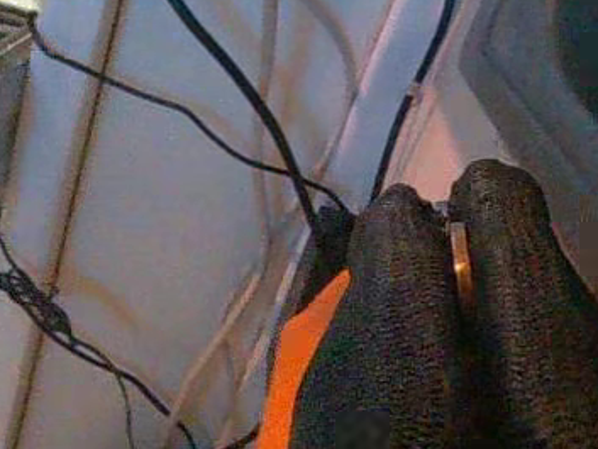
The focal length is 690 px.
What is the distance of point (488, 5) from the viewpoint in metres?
0.346

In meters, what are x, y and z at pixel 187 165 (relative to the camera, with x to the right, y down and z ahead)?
(-0.075, -0.041, 0.483)

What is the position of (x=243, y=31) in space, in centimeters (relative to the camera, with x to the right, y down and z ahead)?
(-3.5, -12.2, 43.6)

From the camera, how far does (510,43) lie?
0.319 metres

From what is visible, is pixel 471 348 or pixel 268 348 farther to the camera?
pixel 268 348

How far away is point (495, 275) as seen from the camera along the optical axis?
0.072 m

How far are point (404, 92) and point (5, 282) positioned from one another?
292 millimetres

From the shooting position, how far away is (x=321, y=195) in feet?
1.640

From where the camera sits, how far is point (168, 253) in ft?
1.720

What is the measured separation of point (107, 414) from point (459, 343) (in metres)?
0.589

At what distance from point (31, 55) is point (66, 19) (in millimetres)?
32

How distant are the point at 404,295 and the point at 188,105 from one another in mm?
404

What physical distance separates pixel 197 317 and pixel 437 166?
0.907 feet

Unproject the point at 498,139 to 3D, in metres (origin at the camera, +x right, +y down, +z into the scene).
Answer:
(0.090, -0.038, 0.300)

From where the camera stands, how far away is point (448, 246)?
8.0 cm

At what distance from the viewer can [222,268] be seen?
1.795 feet

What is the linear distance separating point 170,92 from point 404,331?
40.6 cm

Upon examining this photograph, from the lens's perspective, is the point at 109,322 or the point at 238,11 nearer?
the point at 238,11

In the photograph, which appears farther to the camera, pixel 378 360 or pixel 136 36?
pixel 136 36

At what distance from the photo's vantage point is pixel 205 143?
1.551ft

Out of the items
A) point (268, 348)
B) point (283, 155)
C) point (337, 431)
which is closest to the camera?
point (337, 431)

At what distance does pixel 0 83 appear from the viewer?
408 mm

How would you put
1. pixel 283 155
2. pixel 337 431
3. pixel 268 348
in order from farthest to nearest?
pixel 268 348 > pixel 283 155 > pixel 337 431
